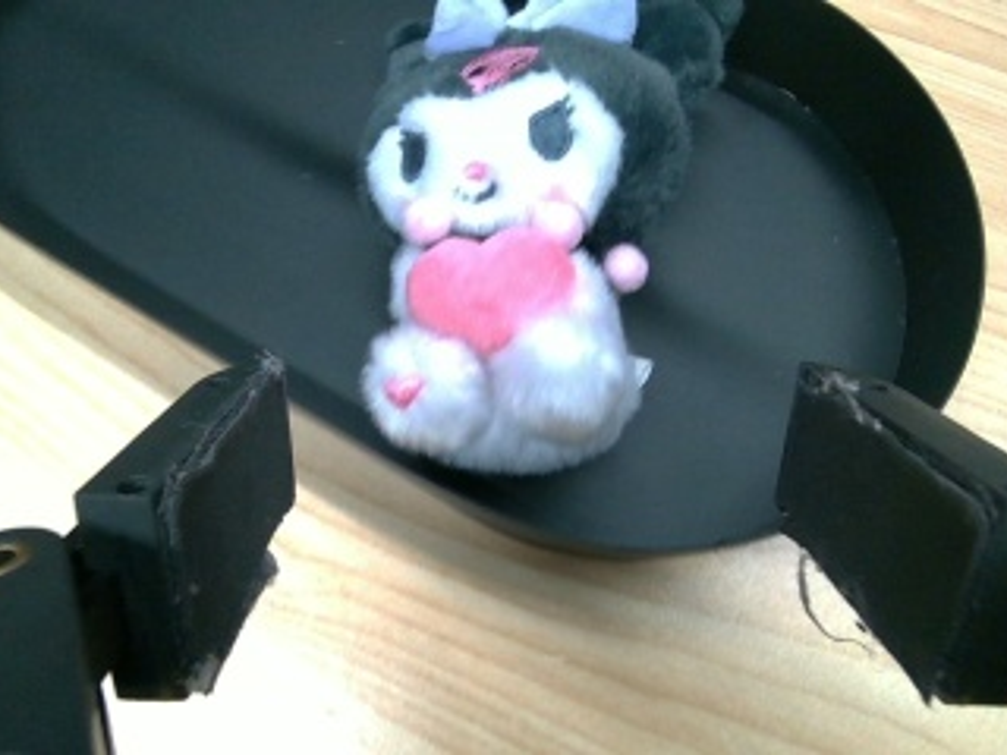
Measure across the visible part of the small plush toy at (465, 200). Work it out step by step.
Real size ≈ 6.2 cm
Endpoints: (365, 175), (637, 244)
Apparent size = √((637 - 365)² + (244 - 175)²) = 281 px
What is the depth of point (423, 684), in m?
0.15
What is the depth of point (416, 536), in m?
0.16
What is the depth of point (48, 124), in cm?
20.6
